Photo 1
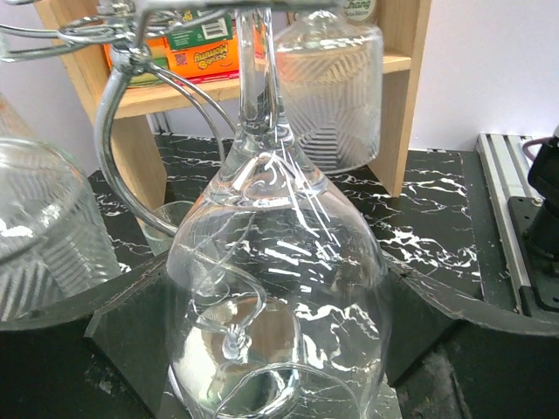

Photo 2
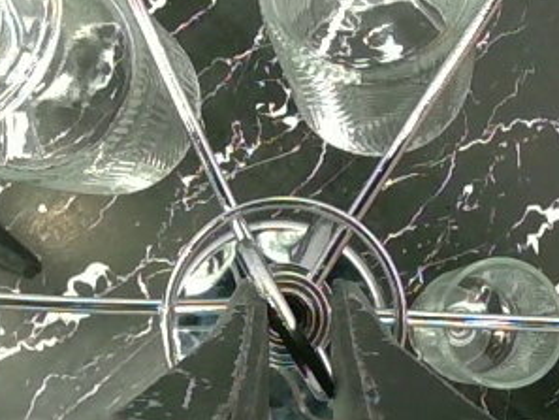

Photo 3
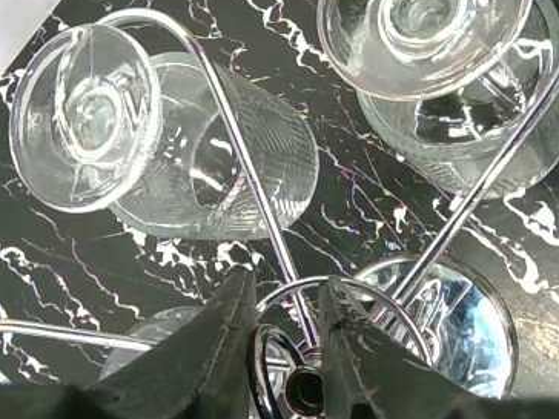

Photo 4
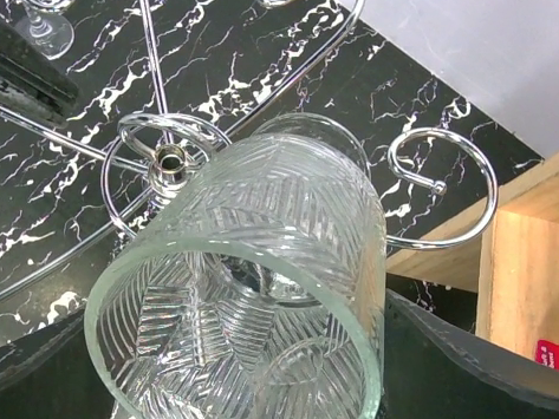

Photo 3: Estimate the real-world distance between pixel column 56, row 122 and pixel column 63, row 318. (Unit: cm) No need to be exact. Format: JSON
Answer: {"estimate_cm": 41}
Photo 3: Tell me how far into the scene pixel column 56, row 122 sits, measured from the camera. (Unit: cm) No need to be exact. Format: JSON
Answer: {"estimate_cm": 18}
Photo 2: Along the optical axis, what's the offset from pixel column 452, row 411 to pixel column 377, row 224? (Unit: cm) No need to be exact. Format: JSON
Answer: {"estimate_cm": 42}
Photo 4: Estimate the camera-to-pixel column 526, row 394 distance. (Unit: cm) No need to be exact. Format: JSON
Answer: {"estimate_cm": 7}
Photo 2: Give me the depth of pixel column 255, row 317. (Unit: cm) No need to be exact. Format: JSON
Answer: {"estimate_cm": 12}
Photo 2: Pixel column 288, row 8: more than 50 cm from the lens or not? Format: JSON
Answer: {"estimate": false}
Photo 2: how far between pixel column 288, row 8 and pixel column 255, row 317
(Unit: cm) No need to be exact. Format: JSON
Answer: {"estimate_cm": 11}
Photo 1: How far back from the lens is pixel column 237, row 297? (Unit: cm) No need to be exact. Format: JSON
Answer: {"estimate_cm": 9}
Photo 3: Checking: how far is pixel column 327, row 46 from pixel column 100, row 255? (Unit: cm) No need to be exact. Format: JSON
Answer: {"estimate_cm": 44}
